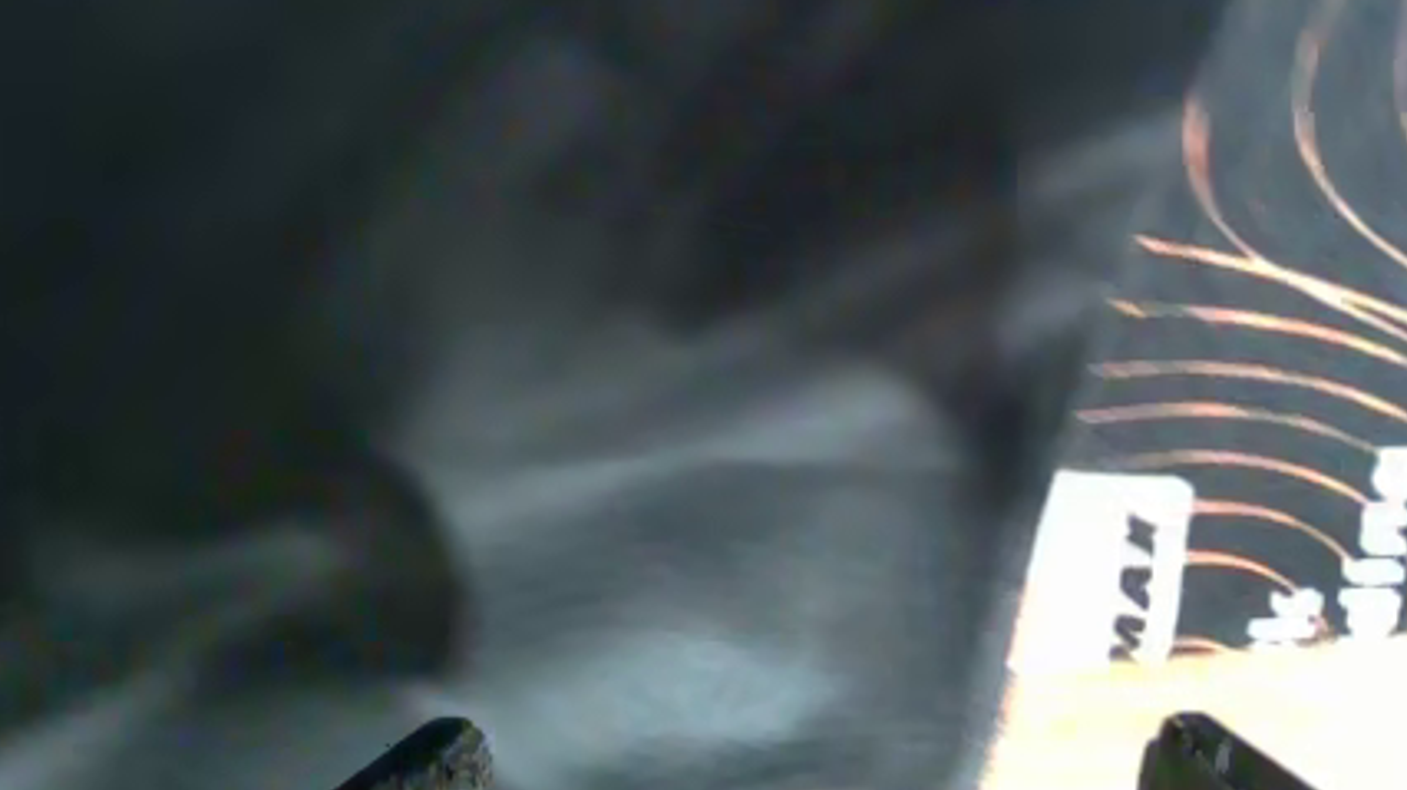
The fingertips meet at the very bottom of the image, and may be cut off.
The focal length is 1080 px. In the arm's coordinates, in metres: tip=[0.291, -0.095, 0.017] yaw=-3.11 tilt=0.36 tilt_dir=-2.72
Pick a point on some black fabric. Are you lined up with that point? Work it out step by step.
Black fabric: pixel (586, 461)
Where the gripper would land: (724, 608)
Gap right in the picture ≈ -0.014 m
Gap up in the picture ≈ 0.019 m
Picture right, in the arm's axes = (cos(yaw), sin(yaw)) = (cos(-3.11), sin(-3.11)) = (-1.000, -0.032)
Picture up, in the arm's axes = (-sin(yaw), cos(yaw)) = (0.032, -1.000)
Move = gap right × picture right + gap up × picture up = -0.014 × (-1.000, -0.032) + 0.019 × (0.032, -1.000) = (0.015, -0.019) m
Goal = tip + move = (0.291, -0.095) + (0.015, -0.019) = (0.306, -0.114) m
Length of the move = √(0.015² + (-0.019)²) = 0.024 m
Lined up (within 0.02 m)? 0.024 ≥ 0.02, so no
